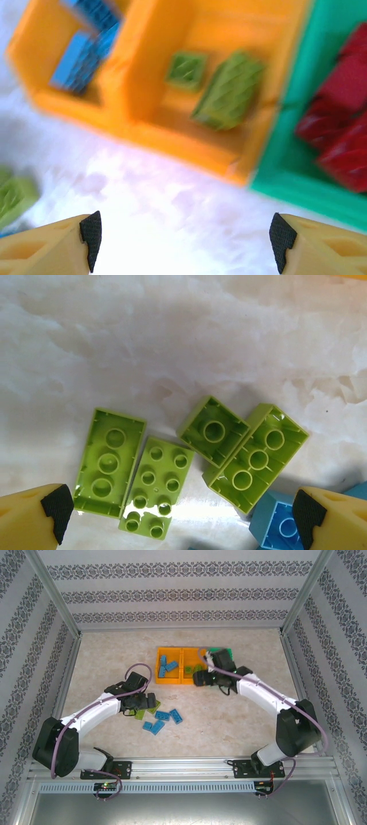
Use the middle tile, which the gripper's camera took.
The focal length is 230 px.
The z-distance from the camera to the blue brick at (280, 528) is 14 cm.
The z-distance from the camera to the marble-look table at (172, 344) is 15 cm.
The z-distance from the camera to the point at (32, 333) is 14 cm.
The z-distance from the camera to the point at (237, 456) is 15 cm.
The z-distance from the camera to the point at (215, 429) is 14 cm.
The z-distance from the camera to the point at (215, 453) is 14 cm.
